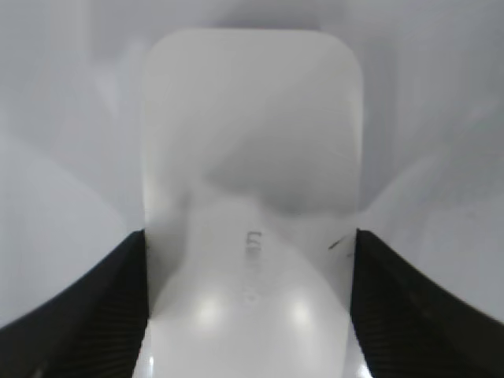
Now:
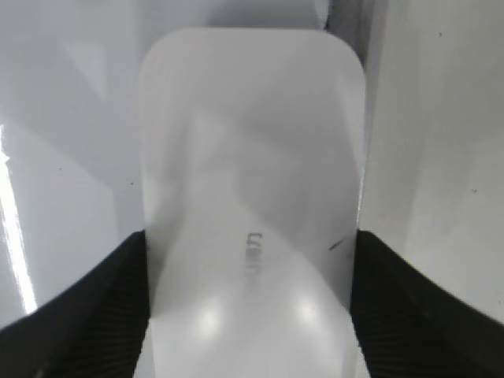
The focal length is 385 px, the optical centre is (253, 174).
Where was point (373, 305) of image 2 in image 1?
on the gripper
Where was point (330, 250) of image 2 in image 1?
moved
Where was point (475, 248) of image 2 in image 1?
out of view
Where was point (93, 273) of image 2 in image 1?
on the gripper
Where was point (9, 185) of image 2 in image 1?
out of view
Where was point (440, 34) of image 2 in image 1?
out of view
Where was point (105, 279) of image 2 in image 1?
on the gripper
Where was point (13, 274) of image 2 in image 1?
out of view
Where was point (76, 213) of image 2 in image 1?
out of view
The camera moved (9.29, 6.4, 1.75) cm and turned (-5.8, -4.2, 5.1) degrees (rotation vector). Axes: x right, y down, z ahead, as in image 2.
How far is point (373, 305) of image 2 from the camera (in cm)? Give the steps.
In image 1: it moves with the camera, so can't triangulate
Depth ≈ 9.7 cm
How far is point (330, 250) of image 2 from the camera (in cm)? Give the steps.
In image 1: it moved, so can't triangulate
Depth ≈ 10.9 cm
